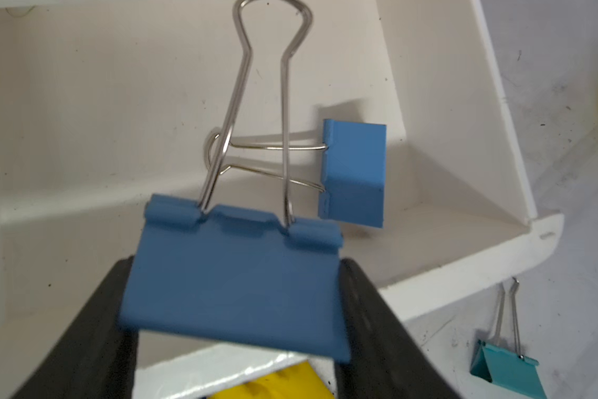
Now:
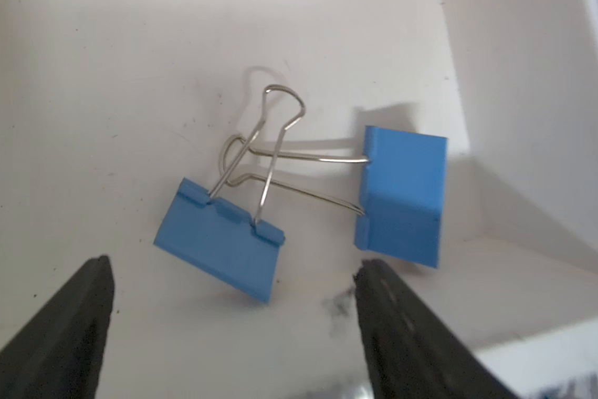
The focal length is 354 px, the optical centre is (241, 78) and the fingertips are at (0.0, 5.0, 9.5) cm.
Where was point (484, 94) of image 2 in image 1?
[414, 90]
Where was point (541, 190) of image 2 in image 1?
[455, 161]
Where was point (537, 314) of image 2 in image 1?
[452, 250]
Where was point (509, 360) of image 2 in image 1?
[432, 282]
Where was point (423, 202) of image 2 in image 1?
[370, 178]
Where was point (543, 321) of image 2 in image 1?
[455, 254]
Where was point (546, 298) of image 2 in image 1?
[460, 239]
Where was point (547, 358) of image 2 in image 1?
[458, 278]
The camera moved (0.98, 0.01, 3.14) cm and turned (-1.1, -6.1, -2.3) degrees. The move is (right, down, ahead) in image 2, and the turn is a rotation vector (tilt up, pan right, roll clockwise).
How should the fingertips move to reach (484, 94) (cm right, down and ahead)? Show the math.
Match in image 1: (414, 90)
Lens distortion: small
Without the rotation = (414, 90) rotated by (1.1, 6.1, 2.3) degrees = (463, 92)
Disparity in x = 463 − 484 = -21 px
Pixels from centre = 463 − 241 = 222 px
Depth = (focal length × move right − pixels from centre × move ahead) / disparity = (354 × 0.98 − 222 × 3.14) / (-21) = (346.92 − 697.08) / (-21) = -350.16 / (-21) = 16.7 cm
Right of the camera = (x − centre x) × depth / focal length = (484 − 241) × 16.7 / 354 = 11.5 cm
Down from the camera = (y − centre y) × depth / focal length = (94 − 78) × 16.7 / 354 = 0.8 cm
Offset = (right, down, depth) − fingertips = (11.5, 0.8, 16.7) − (0.0, 5.0, 9.5) = (11.5, -4.2, 7.2) cm
Between the fingers? no
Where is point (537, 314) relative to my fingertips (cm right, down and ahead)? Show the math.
Match in image 1: (452, 250)
Lens distortion: small
Without the rotation = (452, 250) rotated by (1.1, 6.1, 2.3) degrees = (497, 263)
Disparity in y = 263 − 314 = -51 px
Pixels from centre = 263 − 78 = 185 px
Depth = (focal length × move down − pixels from centre × move ahead) / disparity = (354 × 0.01 − 185 × 3.14) / (-51) = (3.54 − 580.9) / (-51) = -577.36 / (-51) = 11.3 cm
Right of the camera ≈ 9.5 cm
Down from the camera ≈ 7.1 cm
Offset = (right, down, depth) − fingertips = (9.5, 7.1, 11.3) − (0.0, 5.0, 9.5) = (9.5, 2.1, 1.8) cm
Between the fingers? no
